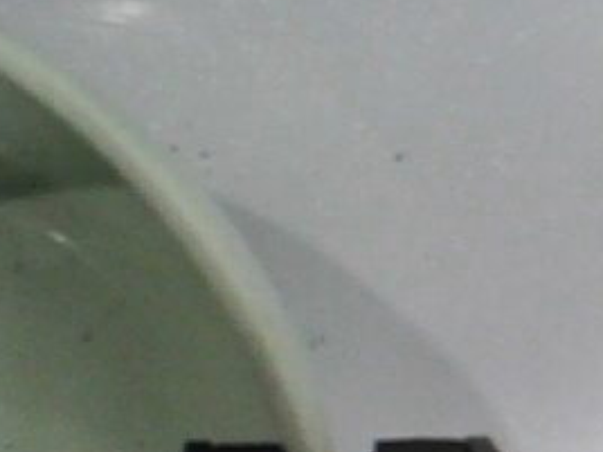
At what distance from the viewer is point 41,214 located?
0.163m

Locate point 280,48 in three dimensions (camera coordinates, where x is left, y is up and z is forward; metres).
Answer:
(0.003, 0.025, 0.154)

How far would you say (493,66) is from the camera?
0.491 feet

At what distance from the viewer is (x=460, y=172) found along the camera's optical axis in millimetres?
152

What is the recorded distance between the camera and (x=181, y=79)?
0.516 feet

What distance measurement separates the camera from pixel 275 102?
155 mm

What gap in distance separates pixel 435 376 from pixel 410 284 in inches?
0.54

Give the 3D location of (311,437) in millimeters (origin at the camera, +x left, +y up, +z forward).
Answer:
(-1, -30, 157)

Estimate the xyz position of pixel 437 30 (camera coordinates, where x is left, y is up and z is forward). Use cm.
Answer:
(-1.9, 2.7, 15.0)

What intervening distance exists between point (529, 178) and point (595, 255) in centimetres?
1.4

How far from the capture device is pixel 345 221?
0.156m

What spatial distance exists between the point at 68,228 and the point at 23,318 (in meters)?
0.015

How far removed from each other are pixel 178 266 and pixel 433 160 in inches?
1.56

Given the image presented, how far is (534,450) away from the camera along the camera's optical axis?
0.511 feet

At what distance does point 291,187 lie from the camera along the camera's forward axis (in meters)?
0.157

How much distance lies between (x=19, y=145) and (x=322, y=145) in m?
0.043

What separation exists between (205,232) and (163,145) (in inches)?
0.55

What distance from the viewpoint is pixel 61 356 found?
0.165 m
